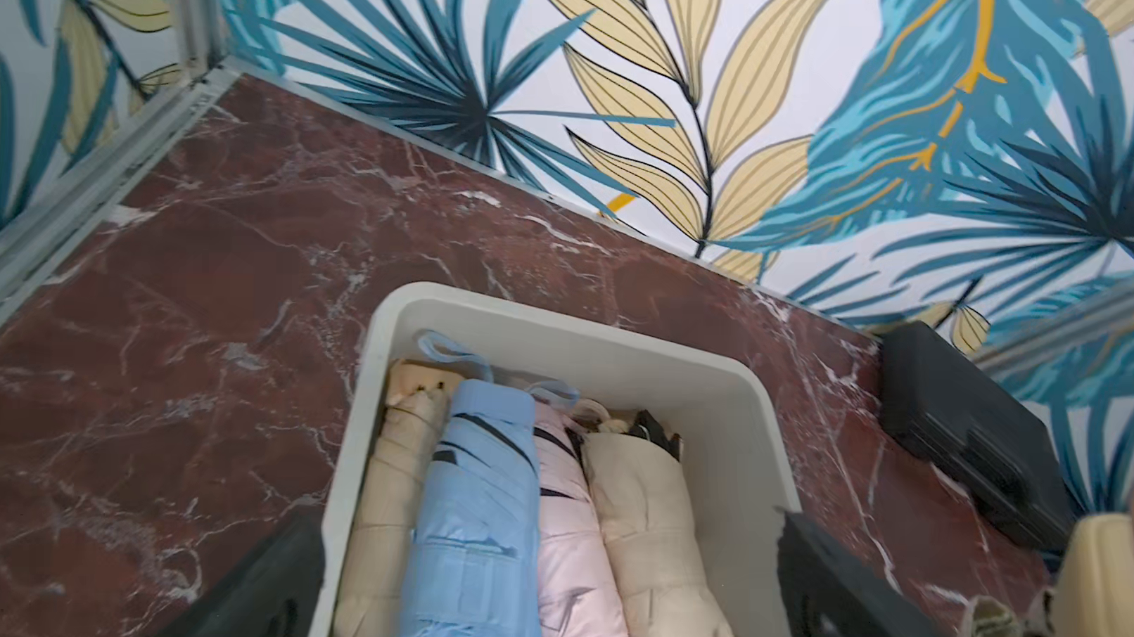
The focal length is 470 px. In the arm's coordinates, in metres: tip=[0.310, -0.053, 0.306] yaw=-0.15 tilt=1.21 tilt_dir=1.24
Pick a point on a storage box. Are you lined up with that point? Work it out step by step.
Storage box: at (698, 389)
Where the gripper would land if lowered straight down: (369, 625)
Offset right in the picture ≈ 0.217 m
Offset up in the picture ≈ 0.150 m
Picture right, in the arm's axes = (cos(yaw), sin(yaw)) = (cos(-0.15), sin(-0.15)) = (0.989, -0.149)
Picture up, in the arm's axes = (-sin(yaw), cos(yaw)) = (0.149, 0.989)
Move = offset right · picture right + offset up · picture up = 0.217 · (0.989, -0.149) + 0.150 · (0.149, 0.989) = (0.237, 0.116) m
New position = tip + move = (0.310, -0.053) + (0.237, 0.116) = (0.547, 0.063) m
Distance to move = √(0.237² + 0.116²) = 0.264 m
Lined up (within 0.02 m)? 0.264 ≥ 0.02, so no
